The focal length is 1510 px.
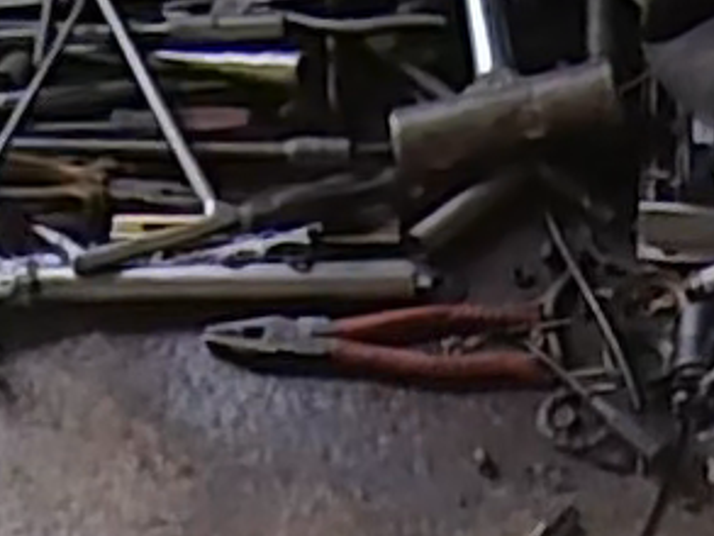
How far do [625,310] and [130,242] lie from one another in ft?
1.01

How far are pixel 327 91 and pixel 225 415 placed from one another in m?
0.26

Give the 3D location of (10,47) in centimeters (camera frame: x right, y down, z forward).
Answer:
(-23.1, -14.8, 105.6)

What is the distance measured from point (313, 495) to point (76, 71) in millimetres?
365

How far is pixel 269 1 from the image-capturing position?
41.98 inches

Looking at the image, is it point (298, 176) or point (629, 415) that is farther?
point (298, 176)

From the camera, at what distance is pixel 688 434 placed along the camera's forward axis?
81.9 centimetres

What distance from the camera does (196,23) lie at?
3.466ft

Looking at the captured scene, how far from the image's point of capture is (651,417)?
32.64 inches

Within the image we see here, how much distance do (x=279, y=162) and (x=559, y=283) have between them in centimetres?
19.9

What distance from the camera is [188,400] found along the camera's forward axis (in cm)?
89.1

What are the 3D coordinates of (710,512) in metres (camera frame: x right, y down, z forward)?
(0.194, 0.134, 0.808)

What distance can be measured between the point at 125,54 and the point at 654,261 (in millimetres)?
377

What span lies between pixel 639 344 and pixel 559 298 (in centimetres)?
6.1

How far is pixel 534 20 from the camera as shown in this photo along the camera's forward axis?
1067mm

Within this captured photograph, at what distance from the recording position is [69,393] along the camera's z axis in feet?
2.95

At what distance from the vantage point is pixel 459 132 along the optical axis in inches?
37.69

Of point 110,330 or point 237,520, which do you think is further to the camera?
point 110,330

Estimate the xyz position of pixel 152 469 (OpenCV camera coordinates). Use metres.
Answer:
(-0.115, 0.114, 0.864)

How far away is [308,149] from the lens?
39.18 inches
